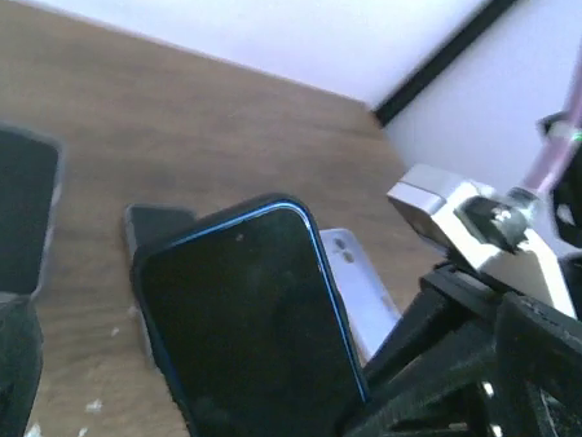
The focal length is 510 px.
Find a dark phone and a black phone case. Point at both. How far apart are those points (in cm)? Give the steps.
Dark phone: pixel (237, 295), depth ≈ 19.7 cm
Black phone case: pixel (260, 202), depth ≈ 19.8 cm
Offset in the image plane ≈ 3.7 cm
Depth offset = 19.8 - 19.7 = 0.1 cm
Distance = sqrt(offset in the image plane^2 + depth offset^2) = sqrt(3.7^2 + 0.1^2) = 3.7 cm
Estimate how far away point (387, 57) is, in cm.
84.8
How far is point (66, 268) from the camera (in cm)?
37.6
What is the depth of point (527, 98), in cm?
76.7
